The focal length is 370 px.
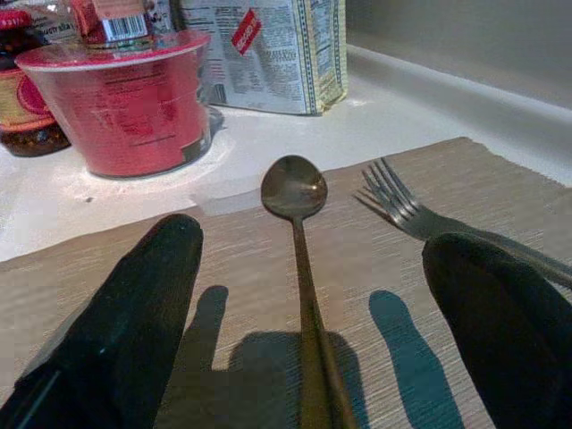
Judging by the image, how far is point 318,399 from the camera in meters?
0.127

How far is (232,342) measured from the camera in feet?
0.487

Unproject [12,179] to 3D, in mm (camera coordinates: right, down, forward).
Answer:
(-222, -30, 288)

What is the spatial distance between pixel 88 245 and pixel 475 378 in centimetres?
20.3

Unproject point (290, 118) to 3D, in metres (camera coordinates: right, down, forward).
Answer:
(0.001, -0.094, 0.348)

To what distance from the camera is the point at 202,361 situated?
5.60 inches

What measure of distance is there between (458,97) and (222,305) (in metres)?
0.263

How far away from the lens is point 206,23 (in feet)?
1.083

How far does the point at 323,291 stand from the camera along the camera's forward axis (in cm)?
16.6

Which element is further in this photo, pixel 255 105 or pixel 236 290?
pixel 255 105

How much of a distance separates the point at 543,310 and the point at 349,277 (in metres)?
0.111

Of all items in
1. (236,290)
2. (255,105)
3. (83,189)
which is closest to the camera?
(236,290)

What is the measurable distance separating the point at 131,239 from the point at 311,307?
116 mm

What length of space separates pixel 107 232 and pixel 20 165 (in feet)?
0.528

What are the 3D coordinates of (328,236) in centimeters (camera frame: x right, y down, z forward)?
(2.1, 1.1, 19.8)

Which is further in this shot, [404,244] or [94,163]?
[94,163]

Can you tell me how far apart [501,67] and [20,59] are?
1.104 feet

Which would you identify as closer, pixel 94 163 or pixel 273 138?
pixel 94 163

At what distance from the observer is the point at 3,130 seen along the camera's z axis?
0.297 metres

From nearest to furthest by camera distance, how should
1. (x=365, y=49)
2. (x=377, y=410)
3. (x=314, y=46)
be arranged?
(x=377, y=410) < (x=314, y=46) < (x=365, y=49)

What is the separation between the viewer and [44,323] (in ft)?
0.538

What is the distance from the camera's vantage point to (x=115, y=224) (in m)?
0.225

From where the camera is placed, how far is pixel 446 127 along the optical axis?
296 mm
